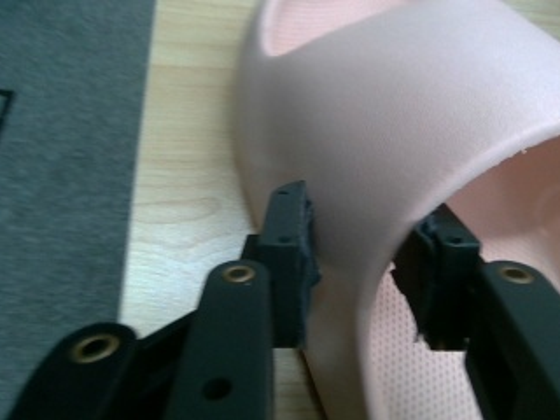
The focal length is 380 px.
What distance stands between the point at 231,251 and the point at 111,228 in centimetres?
73.9

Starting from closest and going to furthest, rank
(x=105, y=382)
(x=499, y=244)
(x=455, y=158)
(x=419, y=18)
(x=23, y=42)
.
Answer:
(x=105, y=382), (x=455, y=158), (x=419, y=18), (x=499, y=244), (x=23, y=42)

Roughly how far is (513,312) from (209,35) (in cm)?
16.2

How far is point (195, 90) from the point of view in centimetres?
16.0

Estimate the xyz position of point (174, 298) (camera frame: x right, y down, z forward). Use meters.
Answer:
(-0.035, 0.029, 0.129)

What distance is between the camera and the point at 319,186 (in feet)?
0.327

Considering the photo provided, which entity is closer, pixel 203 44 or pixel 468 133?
pixel 468 133

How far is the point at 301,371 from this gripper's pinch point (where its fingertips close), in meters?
0.057

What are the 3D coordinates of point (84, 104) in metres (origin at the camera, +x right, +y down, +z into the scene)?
(-0.435, -0.238, 0.890)

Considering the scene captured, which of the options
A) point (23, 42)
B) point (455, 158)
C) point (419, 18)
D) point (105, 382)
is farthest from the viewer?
point (23, 42)

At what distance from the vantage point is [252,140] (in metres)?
0.138

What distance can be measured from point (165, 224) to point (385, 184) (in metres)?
0.083

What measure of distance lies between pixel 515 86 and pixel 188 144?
4.43 inches

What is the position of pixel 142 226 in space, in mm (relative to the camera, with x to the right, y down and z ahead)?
(-47, 6, 136)

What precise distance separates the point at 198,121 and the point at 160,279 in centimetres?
6.3

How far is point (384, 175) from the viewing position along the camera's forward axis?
0.088 m

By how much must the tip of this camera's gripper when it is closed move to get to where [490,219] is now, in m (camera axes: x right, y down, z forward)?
(0.068, 0.002, 0.041)

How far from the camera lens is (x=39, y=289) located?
74.3cm

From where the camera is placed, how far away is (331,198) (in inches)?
3.79

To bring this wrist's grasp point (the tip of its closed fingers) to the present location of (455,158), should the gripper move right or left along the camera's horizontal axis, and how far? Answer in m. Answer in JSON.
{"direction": "right", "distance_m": 0.019}

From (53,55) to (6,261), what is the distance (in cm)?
48.3

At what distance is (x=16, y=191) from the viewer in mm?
802

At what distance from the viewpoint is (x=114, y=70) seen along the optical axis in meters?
0.931

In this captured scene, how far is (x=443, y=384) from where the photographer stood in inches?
4.56

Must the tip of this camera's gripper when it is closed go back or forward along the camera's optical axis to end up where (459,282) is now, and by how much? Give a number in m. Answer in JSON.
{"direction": "back", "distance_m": 0.037}

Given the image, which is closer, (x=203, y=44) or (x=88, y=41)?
(x=203, y=44)

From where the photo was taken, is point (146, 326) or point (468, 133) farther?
point (146, 326)
